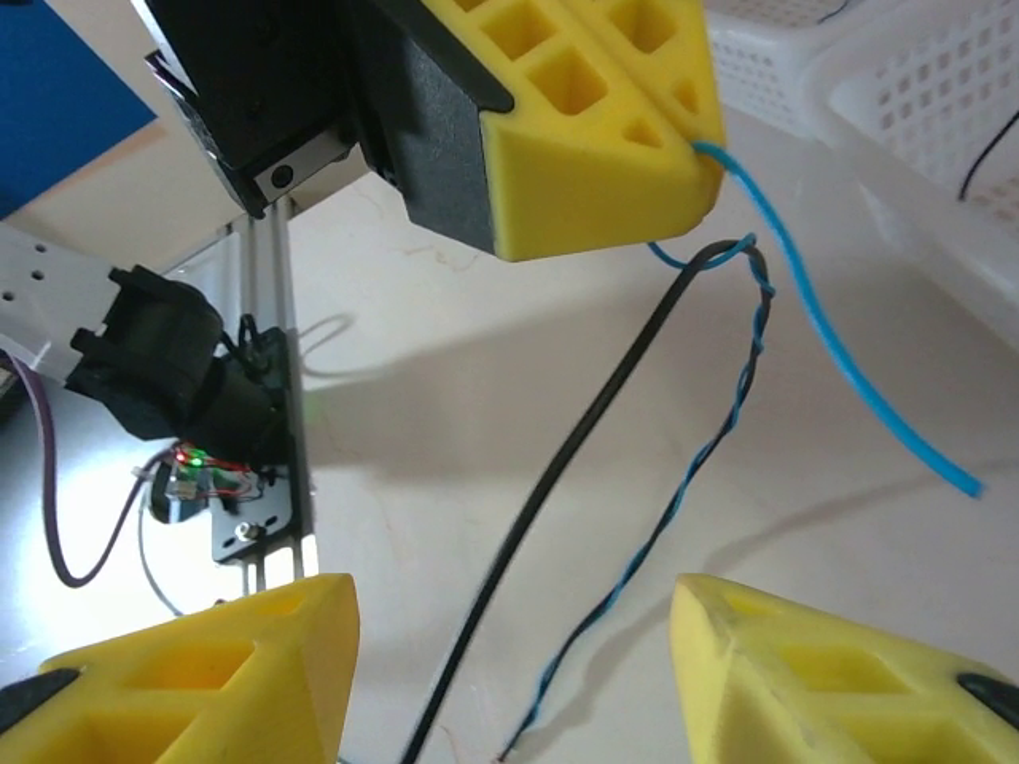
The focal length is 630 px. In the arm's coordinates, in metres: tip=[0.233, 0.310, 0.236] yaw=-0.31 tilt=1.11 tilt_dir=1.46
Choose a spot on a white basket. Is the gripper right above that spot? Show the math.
White basket: at (911, 99)
Spot straight below the gripper: (707, 738)
Offset right in the image ≈ 0.156 m
Offset up in the image ≈ 0.271 m
Image right, in the arm's axes = (cos(yaw), sin(yaw)) = (cos(-0.31), sin(-0.31)) = (0.952, -0.305)
Image up, in the arm's axes = (-sin(yaw), cos(yaw)) = (0.305, 0.952)
Move = offset right × image right + offset up × image up = 0.156 × (0.952, -0.305) + 0.271 × (0.305, 0.952) = (0.231, 0.210) m
Target = tip + move = (0.233, 0.310) + (0.231, 0.210) = (0.464, 0.520) m
Distance to move = √(0.231² + 0.210²) = 0.312 m
Lined up (within 0.02 m)? 0.312 ≥ 0.02, so no
